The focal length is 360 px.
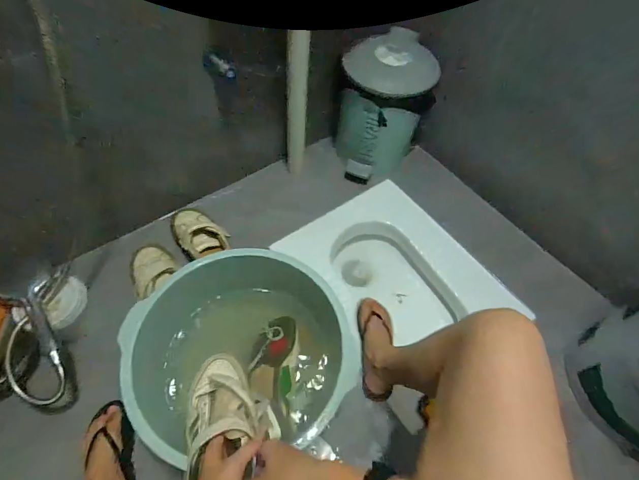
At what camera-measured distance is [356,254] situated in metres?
1.087

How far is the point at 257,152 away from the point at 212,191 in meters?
0.180

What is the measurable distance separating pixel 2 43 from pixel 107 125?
224 mm

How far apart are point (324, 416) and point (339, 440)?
0.836ft

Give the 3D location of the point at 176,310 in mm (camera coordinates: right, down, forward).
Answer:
(-281, 139, 701)

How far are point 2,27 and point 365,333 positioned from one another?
92.6cm

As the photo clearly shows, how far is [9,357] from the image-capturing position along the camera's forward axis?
69.5 cm

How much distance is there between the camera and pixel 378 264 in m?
1.077

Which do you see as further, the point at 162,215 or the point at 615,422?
the point at 162,215

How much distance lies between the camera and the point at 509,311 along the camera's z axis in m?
0.435

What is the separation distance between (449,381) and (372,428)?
390 millimetres

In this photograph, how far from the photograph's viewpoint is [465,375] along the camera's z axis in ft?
1.459

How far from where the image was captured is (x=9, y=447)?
27.52 inches

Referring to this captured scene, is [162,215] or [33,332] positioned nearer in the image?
[33,332]

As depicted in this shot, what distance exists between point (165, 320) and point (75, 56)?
574mm

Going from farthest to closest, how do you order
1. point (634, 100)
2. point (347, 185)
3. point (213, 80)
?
1. point (347, 185)
2. point (213, 80)
3. point (634, 100)

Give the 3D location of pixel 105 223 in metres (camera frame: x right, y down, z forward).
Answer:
(-0.541, -0.040, 0.902)

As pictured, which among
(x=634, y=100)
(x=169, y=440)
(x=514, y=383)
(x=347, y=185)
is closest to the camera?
(x=514, y=383)

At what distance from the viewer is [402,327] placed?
1.038 metres

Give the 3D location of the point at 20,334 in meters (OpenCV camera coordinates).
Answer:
(-0.596, 0.189, 0.713)

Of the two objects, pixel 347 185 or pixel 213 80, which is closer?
pixel 213 80

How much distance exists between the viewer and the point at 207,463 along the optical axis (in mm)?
409

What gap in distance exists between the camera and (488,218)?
115.3cm
